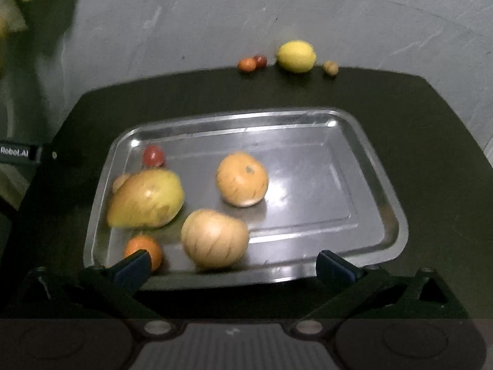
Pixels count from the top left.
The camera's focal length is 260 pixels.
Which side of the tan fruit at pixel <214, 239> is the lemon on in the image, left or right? Right
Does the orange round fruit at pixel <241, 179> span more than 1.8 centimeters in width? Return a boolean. True
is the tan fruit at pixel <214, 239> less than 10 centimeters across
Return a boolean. True
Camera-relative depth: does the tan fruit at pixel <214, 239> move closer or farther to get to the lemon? Farther
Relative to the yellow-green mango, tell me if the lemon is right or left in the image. Right
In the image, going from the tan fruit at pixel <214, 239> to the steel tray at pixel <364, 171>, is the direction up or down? Up
